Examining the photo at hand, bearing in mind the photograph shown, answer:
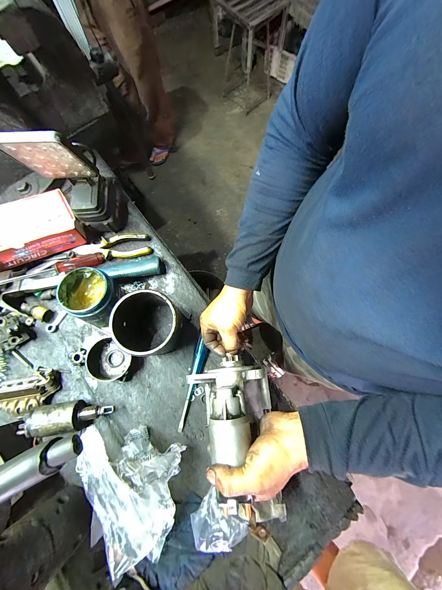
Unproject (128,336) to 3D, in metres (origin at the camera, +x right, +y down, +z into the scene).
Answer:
(-0.193, 0.087, 0.475)

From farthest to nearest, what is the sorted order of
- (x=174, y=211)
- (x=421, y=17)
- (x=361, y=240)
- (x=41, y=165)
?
1. (x=174, y=211)
2. (x=41, y=165)
3. (x=361, y=240)
4. (x=421, y=17)

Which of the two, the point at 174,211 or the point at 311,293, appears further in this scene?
the point at 174,211

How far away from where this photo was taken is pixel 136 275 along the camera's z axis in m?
0.485

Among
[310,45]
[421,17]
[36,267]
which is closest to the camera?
[421,17]

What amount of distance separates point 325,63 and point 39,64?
511mm

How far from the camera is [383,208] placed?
168 millimetres

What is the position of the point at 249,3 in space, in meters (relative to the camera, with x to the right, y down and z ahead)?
(0.149, -1.523, 1.189)

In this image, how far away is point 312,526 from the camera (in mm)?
384

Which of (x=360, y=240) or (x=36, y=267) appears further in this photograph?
(x=36, y=267)

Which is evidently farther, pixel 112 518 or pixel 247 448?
pixel 112 518

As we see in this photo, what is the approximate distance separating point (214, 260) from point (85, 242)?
945 mm

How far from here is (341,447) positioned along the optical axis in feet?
0.833

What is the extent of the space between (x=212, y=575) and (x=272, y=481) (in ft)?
0.908

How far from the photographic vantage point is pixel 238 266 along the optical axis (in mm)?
368

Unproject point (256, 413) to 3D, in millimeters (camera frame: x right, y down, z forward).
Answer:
(56, 186, 358)

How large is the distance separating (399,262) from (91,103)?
2.263 ft

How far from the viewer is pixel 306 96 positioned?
0.804 ft

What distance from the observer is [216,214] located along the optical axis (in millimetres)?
1464

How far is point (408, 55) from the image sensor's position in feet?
0.424

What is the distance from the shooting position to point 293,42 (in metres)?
1.457

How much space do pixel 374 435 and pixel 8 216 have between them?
698 millimetres

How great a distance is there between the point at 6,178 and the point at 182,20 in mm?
2147
